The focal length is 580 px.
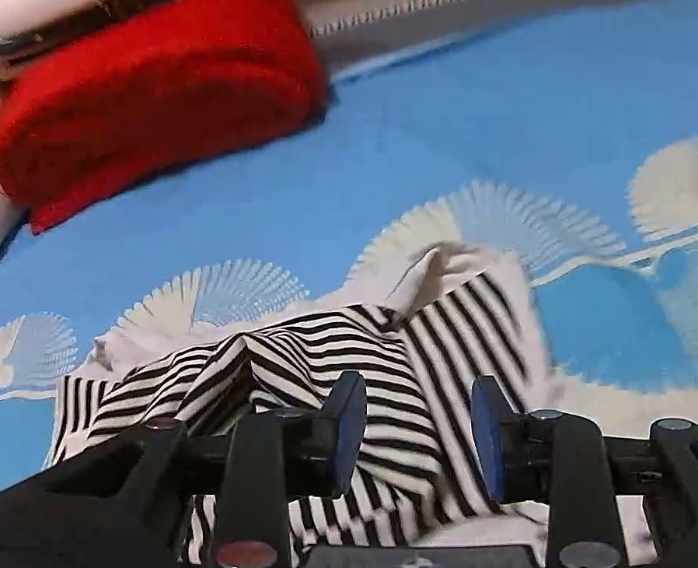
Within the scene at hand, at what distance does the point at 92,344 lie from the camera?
64.8cm

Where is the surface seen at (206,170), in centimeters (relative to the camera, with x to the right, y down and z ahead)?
(-23.1, -17.7, 90.0)

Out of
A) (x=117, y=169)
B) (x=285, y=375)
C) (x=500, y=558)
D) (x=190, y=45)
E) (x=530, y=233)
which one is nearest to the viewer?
(x=500, y=558)

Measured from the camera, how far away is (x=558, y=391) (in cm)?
40.6

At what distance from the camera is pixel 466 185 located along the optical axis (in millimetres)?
647

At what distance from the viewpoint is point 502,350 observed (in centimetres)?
43.9

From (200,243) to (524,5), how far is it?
0.812m

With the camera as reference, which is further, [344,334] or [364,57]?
[364,57]

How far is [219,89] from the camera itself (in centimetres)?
82.3

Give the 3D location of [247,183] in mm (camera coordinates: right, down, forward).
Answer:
(-148, -143, 822)

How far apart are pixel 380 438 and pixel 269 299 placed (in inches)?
10.23

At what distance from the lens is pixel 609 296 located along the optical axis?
1.497 feet

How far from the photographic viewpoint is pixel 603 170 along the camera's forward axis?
587mm

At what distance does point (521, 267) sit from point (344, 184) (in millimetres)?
302

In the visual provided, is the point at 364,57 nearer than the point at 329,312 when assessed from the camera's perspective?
No

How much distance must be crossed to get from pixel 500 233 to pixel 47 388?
53.8 centimetres

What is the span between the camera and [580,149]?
24.82 inches

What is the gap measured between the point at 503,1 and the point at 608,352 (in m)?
0.963

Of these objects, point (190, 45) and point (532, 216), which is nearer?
point (532, 216)

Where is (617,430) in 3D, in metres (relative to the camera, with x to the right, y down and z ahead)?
(0.184, 0.105, 0.366)

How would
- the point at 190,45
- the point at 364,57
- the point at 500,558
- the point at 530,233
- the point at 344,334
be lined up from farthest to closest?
the point at 364,57, the point at 190,45, the point at 530,233, the point at 344,334, the point at 500,558

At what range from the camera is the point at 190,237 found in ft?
2.496

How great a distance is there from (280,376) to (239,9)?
68.5cm
